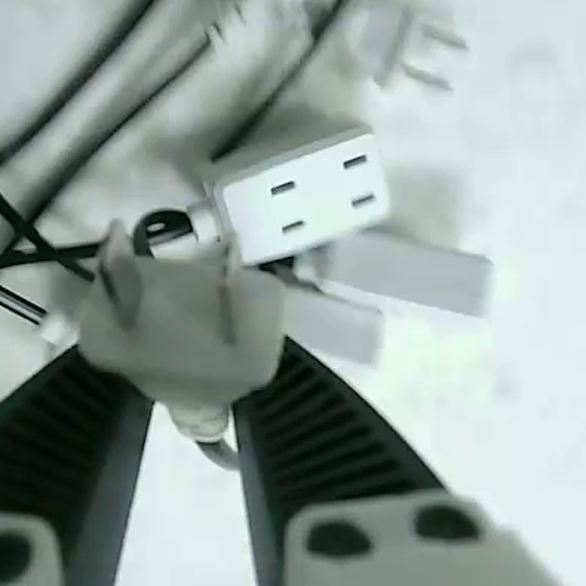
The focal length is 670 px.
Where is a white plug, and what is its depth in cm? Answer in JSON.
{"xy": [287, 193], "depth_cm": 19.0}
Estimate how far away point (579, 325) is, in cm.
23.8
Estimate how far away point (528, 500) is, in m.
0.265
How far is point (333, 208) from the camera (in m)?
0.193
